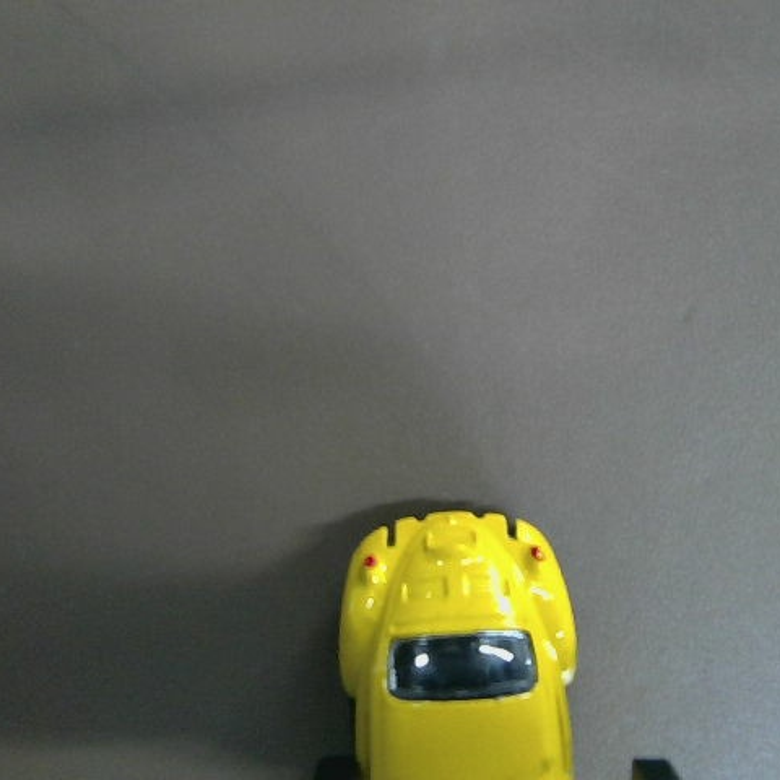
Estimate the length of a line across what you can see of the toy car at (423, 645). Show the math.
Actual size: about 4.6 cm
Edges: (340, 645), (576, 645)
Apparent size = 576 - 340 = 236 px
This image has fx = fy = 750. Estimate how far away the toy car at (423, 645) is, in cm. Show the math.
Distance from the camera = focal length * actual size / apparent size = 750 * 4.6 / 236 = 14.6 cm
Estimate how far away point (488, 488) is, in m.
0.164
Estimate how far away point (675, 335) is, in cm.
16.1
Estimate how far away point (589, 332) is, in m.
0.161
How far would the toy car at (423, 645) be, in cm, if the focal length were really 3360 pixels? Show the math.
Distance from the camera = focal length * actual size / apparent size = 3360 * 4.6 / 236 = 65.5 cm
